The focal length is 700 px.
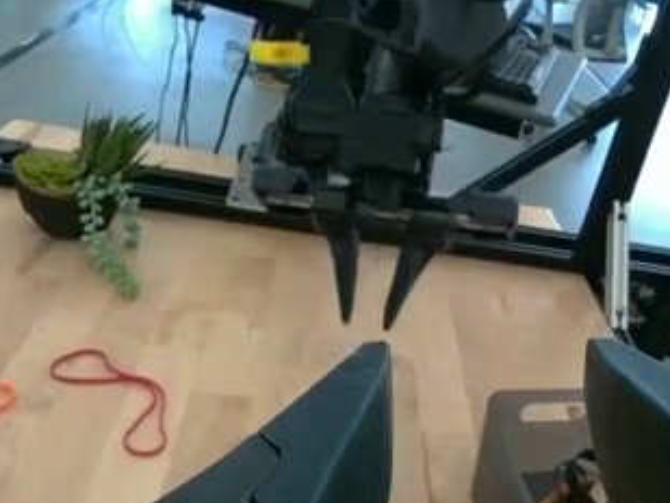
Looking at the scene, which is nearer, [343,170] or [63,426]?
[343,170]

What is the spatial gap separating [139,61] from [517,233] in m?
3.178

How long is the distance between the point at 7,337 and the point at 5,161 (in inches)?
11.54

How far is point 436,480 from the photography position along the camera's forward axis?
0.531m

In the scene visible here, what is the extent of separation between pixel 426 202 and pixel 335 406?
15.29 inches

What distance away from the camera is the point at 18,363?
578 millimetres

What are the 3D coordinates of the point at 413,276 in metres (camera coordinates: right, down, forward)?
(0.054, 0.017, 0.472)

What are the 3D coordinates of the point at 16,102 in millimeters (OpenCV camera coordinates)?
(-1288, -608, 3023)

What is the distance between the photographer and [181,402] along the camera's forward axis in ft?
1.861

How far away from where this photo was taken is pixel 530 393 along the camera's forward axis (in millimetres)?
510

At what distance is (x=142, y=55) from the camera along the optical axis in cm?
376.6

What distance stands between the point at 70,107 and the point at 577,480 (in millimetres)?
2962

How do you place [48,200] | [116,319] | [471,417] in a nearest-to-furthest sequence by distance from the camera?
1. [471,417]
2. [116,319]
3. [48,200]

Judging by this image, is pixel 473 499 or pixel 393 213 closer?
pixel 393 213

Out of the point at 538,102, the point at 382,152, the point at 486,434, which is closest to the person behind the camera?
the point at 382,152

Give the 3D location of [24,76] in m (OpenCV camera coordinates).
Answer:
(-1.354, -0.772, 3.260)

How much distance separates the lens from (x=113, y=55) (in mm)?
3696

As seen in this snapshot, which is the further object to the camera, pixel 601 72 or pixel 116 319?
pixel 601 72

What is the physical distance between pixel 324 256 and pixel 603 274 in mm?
337

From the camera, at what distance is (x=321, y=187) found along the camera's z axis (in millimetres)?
463

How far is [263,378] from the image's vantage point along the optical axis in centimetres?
60.2

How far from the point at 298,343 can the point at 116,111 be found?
2.690 metres

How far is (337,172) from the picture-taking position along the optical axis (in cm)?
45.7
